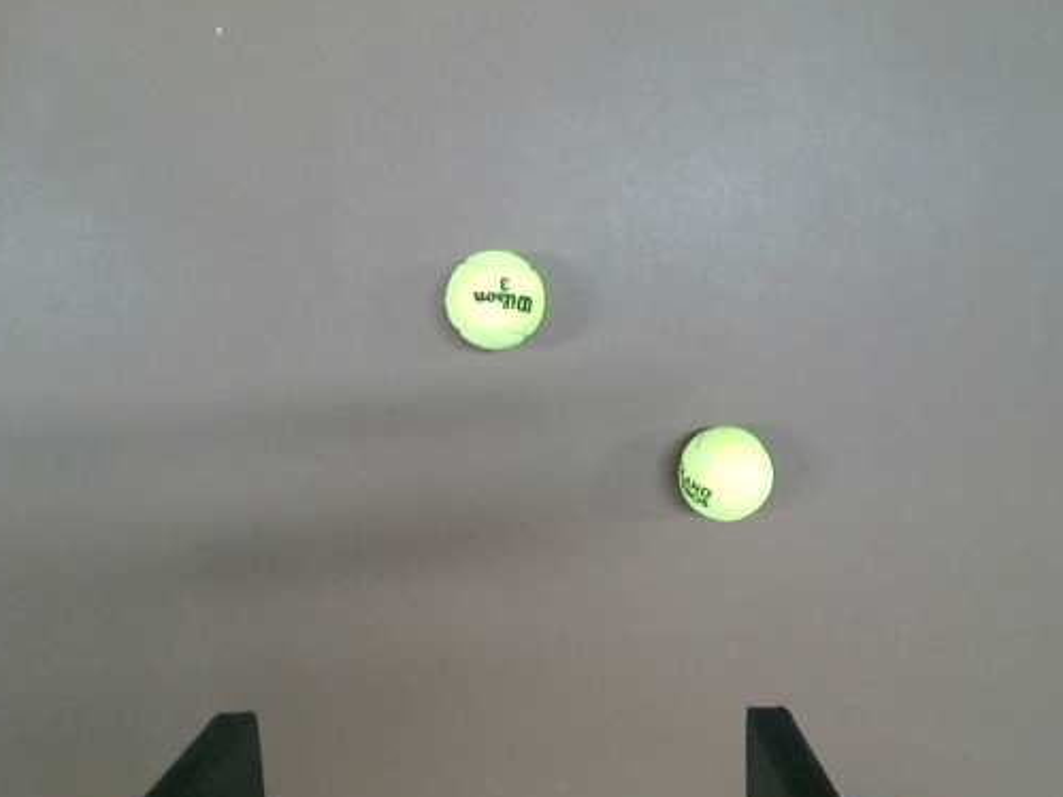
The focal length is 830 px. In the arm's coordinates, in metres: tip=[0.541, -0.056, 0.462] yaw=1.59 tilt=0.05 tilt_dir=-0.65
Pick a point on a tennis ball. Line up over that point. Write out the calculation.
Tennis ball: at (495, 293)
Going straight down, the gripper lands at: (559, 404)
Error right in the image ≈ -0.041 m
Error up in the image ≈ 0.084 m
Image right, in the arm's axes = (cos(yaw), sin(yaw)) = (cos(1.59), sin(1.59)) = (-0.019, 1.000)
Image up, in the arm's axes = (-sin(yaw), cos(yaw)) = (-1.000, -0.019)
Move = error right · image right + error up · image up = -0.041 · (-0.019, 1.000) + 0.084 · (-1.000, -0.019) = (-0.083, -0.043) m
New position = tip + move = (0.541, -0.056) + (-0.083, -0.043) = (0.458, -0.099) m
Distance to move = √((-0.083)² + (-0.043)²) = 0.093 m
Already lined up (within 0.02 m)? 0.093 ≥ 0.02, so no
